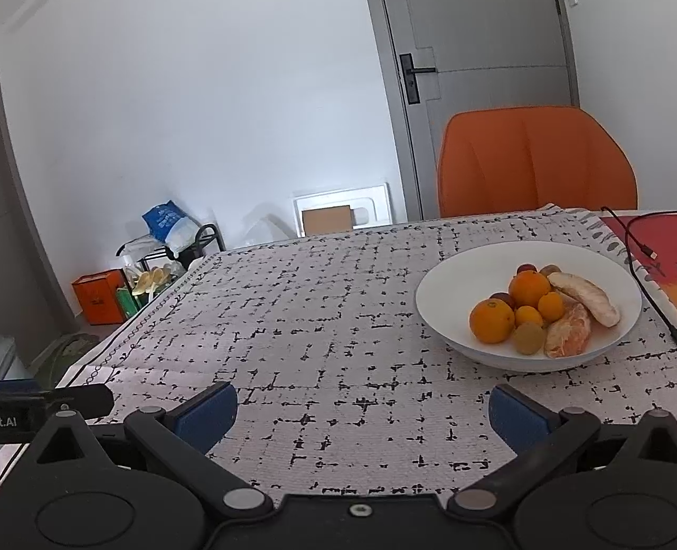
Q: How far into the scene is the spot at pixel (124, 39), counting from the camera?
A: roughly 66.2 inches
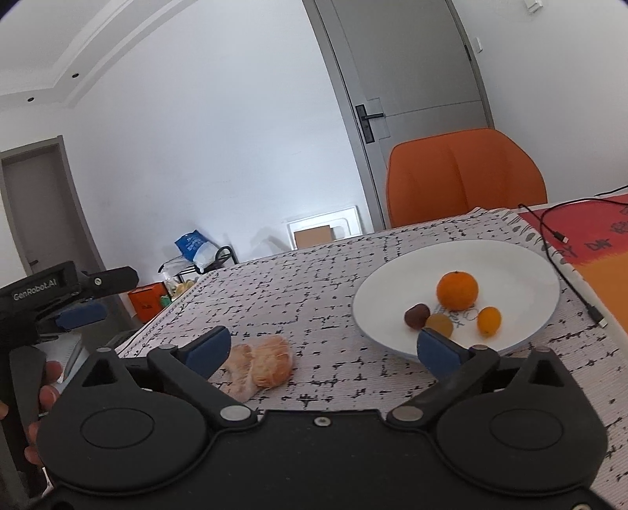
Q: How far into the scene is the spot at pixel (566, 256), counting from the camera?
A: roughly 11.3 inches
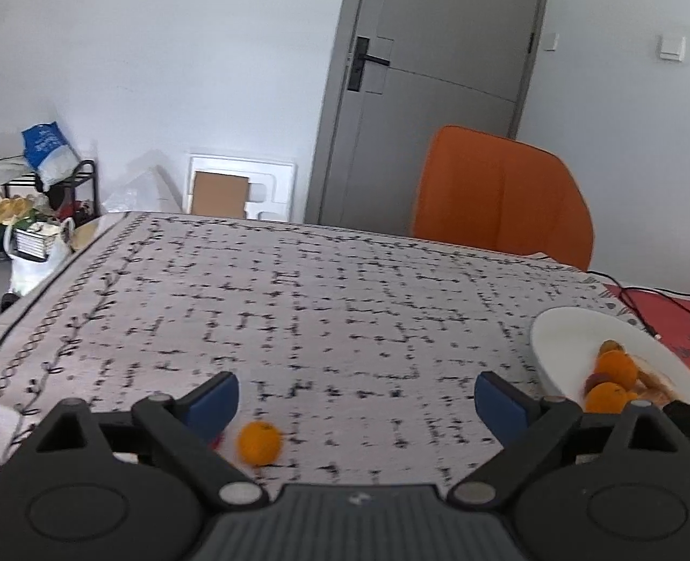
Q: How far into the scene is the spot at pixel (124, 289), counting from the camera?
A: roughly 12.7 inches
